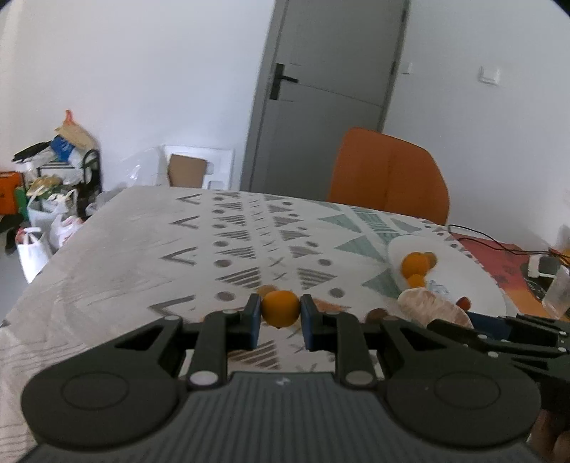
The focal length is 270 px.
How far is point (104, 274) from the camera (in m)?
0.235
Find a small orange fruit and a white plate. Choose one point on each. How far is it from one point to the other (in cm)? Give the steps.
Small orange fruit: at (280, 306), depth ≈ 13.5 cm
White plate: at (456, 277), depth ≈ 35.1 cm
Offset across the image ≈ 27.6 cm
Depth offset = 35.1 - 13.5 = 21.6 cm
Total distance = sqrt(offset across the image^2 + depth offset^2) = sqrt(27.6^2 + 21.6^2) = 35.0 cm
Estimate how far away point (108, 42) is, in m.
1.029
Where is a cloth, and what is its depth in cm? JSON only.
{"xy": [161, 251], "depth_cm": 29.3}
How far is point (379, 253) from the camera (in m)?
0.387
